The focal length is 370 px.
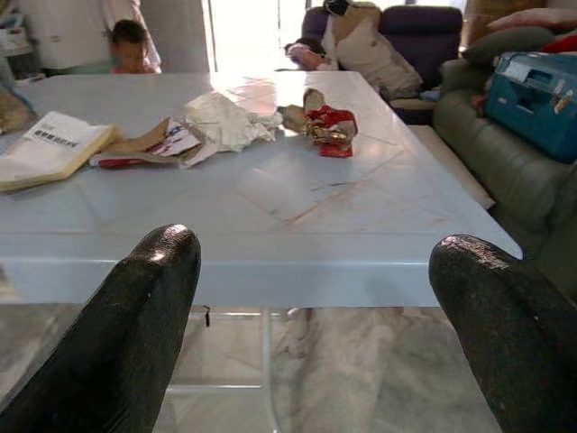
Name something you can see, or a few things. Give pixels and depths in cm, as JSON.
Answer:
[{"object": "wrapper", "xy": [328, 132], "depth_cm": 40.6}]

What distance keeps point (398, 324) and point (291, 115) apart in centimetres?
84.4

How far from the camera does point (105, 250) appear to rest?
28.7 centimetres

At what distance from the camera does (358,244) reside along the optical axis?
0.287 metres

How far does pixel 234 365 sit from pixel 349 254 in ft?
2.772

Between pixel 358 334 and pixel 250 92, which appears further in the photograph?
pixel 358 334

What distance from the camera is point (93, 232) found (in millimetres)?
309

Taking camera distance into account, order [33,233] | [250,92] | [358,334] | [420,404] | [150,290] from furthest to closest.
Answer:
1. [358,334]
2. [420,404]
3. [250,92]
4. [33,233]
5. [150,290]

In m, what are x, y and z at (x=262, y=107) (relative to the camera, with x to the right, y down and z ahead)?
(-0.049, -0.185, 0.631)

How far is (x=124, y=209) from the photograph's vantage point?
1.107 feet

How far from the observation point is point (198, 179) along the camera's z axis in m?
0.384

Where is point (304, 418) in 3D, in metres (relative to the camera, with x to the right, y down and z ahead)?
(0.032, 0.492, 0.892)

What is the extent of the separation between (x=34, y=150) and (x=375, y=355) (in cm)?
92.5

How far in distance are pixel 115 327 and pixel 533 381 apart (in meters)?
0.072

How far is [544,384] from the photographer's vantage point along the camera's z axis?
0.062m

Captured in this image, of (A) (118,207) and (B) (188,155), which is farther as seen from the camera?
(B) (188,155)

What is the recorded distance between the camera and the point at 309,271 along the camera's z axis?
0.265 m

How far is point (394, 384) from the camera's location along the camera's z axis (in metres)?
0.954
